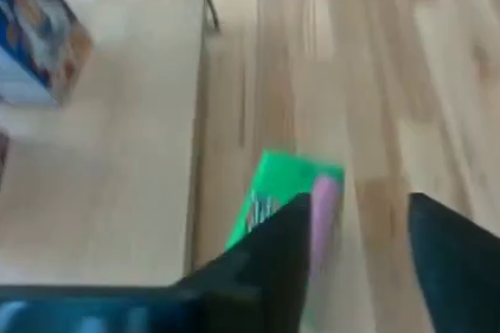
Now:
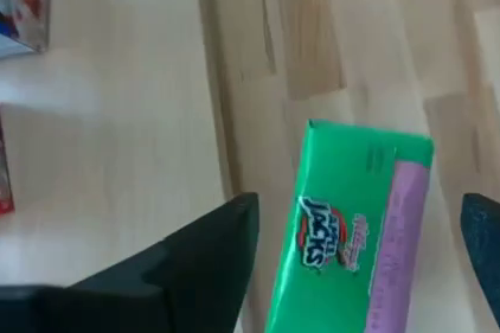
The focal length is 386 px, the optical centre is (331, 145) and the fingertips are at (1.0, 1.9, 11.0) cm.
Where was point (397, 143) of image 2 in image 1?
[324, 167]
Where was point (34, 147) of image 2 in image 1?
[30, 175]
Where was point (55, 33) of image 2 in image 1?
[76, 94]
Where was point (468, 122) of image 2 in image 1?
[389, 202]
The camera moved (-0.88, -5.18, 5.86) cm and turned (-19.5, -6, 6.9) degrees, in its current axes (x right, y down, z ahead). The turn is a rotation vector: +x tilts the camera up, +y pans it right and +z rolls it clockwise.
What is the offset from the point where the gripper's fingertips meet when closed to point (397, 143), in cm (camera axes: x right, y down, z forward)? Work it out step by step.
Same point in image 1: (324, 167)
Lens distortion: small
With the camera's turn undone = (324, 167) rotated by (19.5, 6, -6.9) degrees = (360, 31)
Parallax in y = 31 − 143 = -112 px
Pixels from centre = 31 − 145 = -114 px
Depth = (focal length × move down − pixels from centre × move ahead) / parallax = (386 × (-5.18) − (-114) × 5.86) / (-112) = (-1999.48 − (-668.04)) / (-112) = -1331.44 / (-112) = 11.9 cm
Right of the camera = (x − centre x) × depth / focal length = (397 − 331) × 11.9 / 386 = 2.0 cm
Down from the camera = (y − centre y) × depth / focal length = (143 − 145) × 11.9 / 386 = -0.1 cm
Offset = (right, down, depth) − fingertips = (2.0, -0.1, 11.9) − (1.0, 1.9, 11.0) = (1.0, -2.0, 0.9) cm
Is that point where the fingertips would close? no
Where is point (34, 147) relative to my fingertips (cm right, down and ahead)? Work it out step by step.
Same point in image 1: (30, 175)
Lens distortion: small
With the camera's turn undone = (30, 175) rotated by (19.5, 6, -6.9) degrees = (84, 76)
Parallax in y = 76 − 147 = -71 px
Pixels from centre = 76 − 145 = -69 px
Depth = (focal length × move down − pixels from centre × move ahead) / parallax = (386 × (-5.18) − (-69) × 5.86) / (-71) = (-1999.48 − (-404.34)) / (-71) = -1595.14 / (-71) = 22.5 cm
Right of the camera ≈ -17.5 cm
Down from the camera ≈ 0.1 cm
Offset = (right, down, depth) − fingertips = (-17.5, 0.1, 22.5) − (1.0, 1.9, 11.0) = (-18.5, -1.8, 11.5) cm
Is that point where the fingertips would close? no
